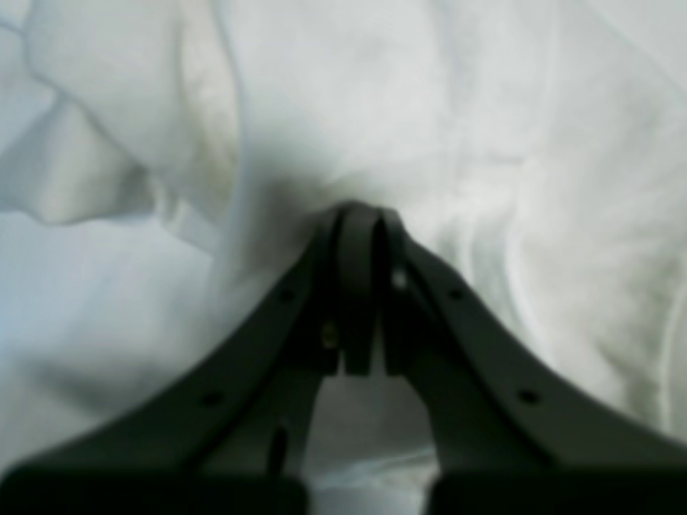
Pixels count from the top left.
| estimated depth of the point at [56, 275] (inches) | 6.4 |
| depth of the point at [472, 442] (inches) | 2.6 |
| distance from camera to the point at [2, 287] (inches) | 6.6 |
| distance camera to the point at [464, 380] (inches) | 2.6 |
| farther object (the point at [348, 275] | the point at [76, 393]) | point at [76, 393] |
| the point at [557, 488] z-depth (inches) | 1.4 |
| straight-line distance the point at [464, 380] to the point at [472, 442] (inches) | 0.4 |
